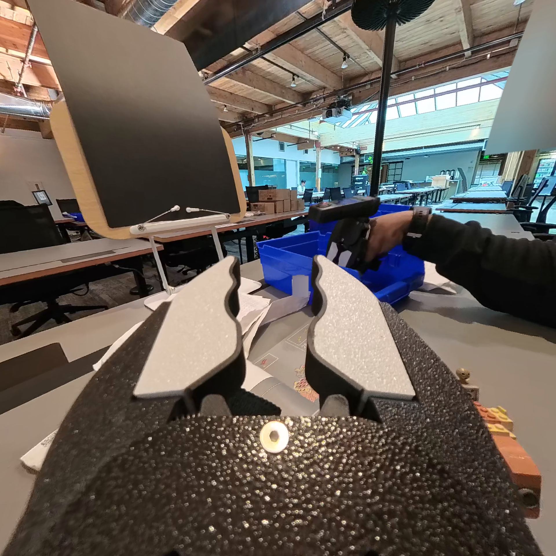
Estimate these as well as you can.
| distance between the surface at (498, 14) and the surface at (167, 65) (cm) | 595 |
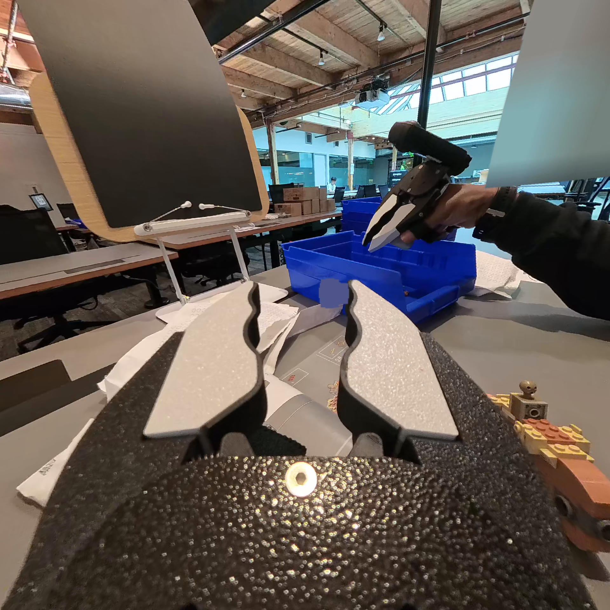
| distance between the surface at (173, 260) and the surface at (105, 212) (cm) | 162 |
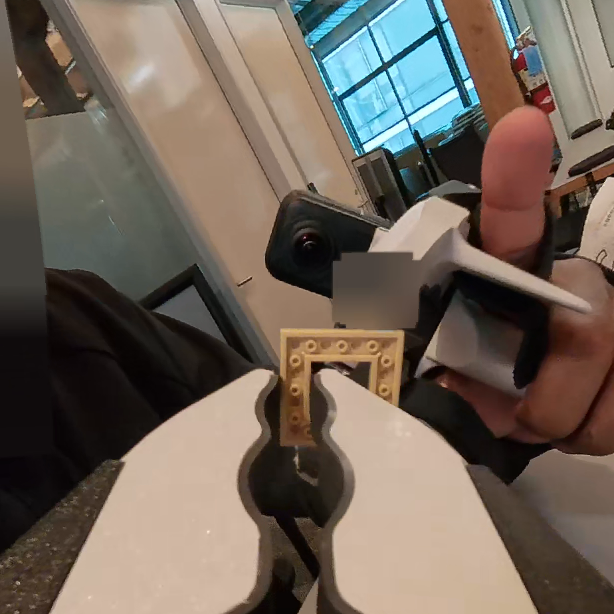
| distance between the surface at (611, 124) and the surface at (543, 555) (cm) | 241 |
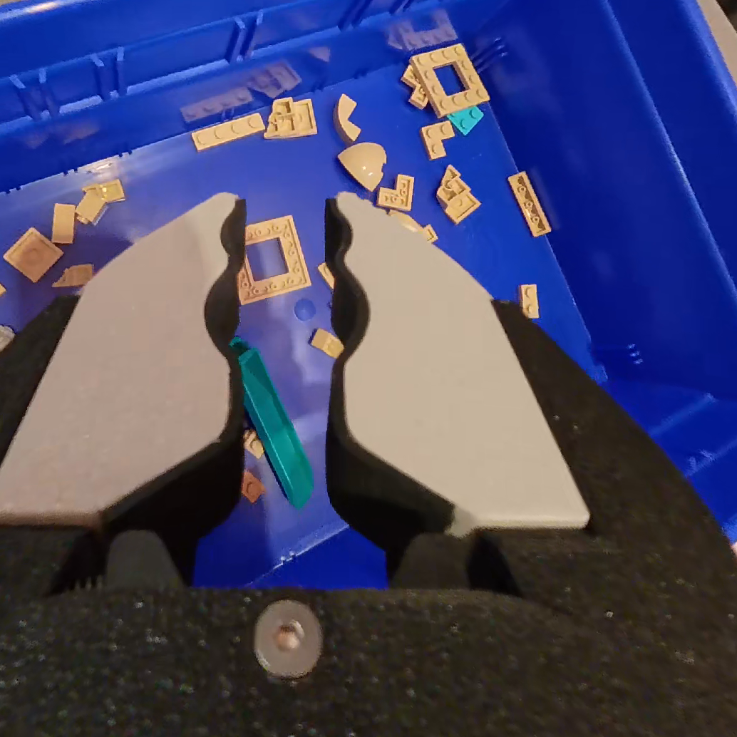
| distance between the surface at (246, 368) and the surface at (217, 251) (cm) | 13 |
